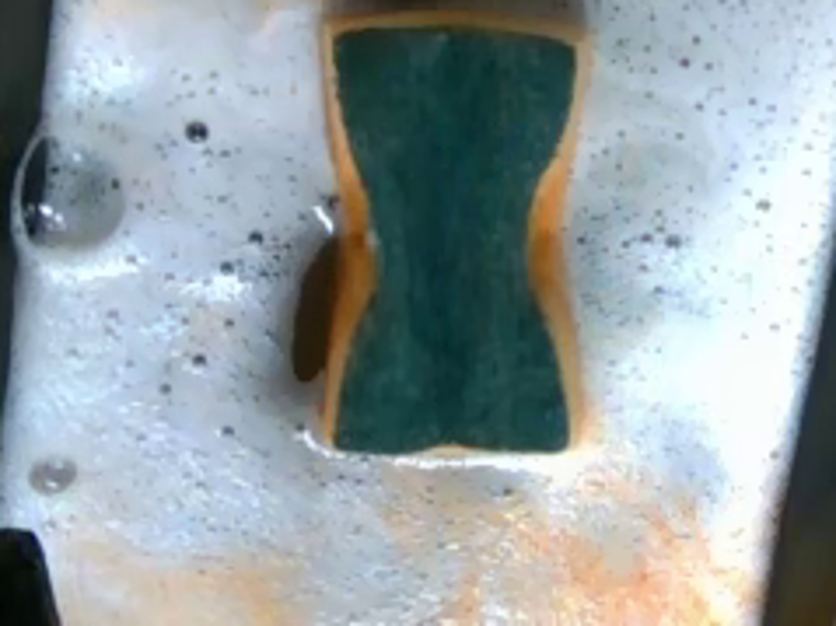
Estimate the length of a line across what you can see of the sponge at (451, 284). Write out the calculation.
Physical size ≈ 9.0 cm
Opposite edges: (450, 453), (454, 13)
Size in the image = √((454 - 450)² + (453 - 13)²) = 440 px
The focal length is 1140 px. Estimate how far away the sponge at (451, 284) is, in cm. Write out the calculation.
Distance = focal length × physical size / size in the image = 1140 × 9.0 / 440 = 23.3 cm
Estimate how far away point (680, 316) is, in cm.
25.8
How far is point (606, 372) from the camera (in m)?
0.258
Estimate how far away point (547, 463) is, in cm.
25.9
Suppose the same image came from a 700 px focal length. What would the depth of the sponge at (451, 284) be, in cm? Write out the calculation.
Distance = focal length × physical size / size in the image = 700 × 9.0 / 440 = 14.3 cm
